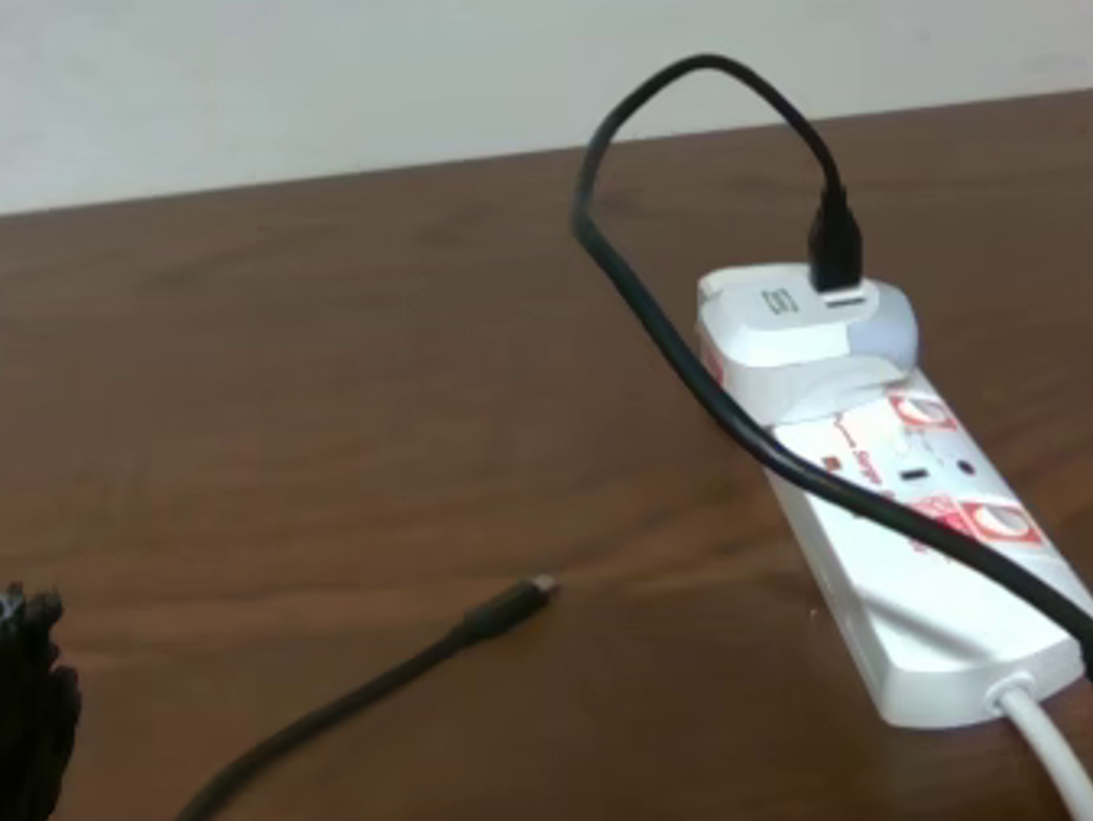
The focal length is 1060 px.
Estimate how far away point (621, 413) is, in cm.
39.2
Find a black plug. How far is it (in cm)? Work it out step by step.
Position in the image: (838, 238)
Endpoints: (835, 186), (835, 290)
Apparent size = 290 - 186 = 104 px
True size: about 3.4 cm
Depth = focal length * true size / apparent size = 1060 * 3.4 / 104 = 34.7 cm
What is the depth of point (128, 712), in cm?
29.6
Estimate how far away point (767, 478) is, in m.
0.354
